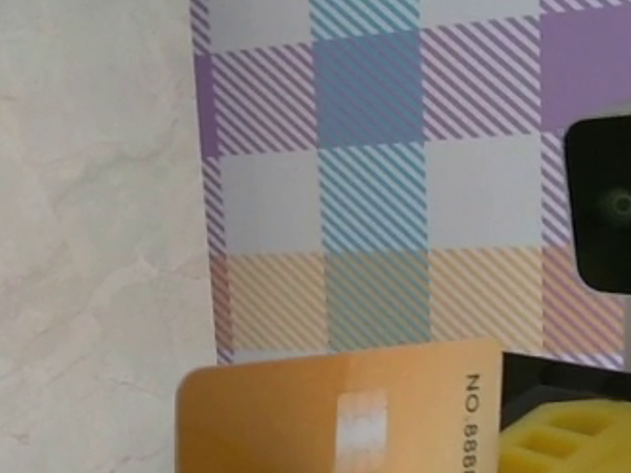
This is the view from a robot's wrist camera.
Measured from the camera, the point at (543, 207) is 61.6 cm away.
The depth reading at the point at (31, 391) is 36.1 cm.
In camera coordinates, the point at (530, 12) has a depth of 60.0 cm.
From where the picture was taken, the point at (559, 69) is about 60.0 cm away.
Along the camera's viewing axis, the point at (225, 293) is 68.1 cm out.
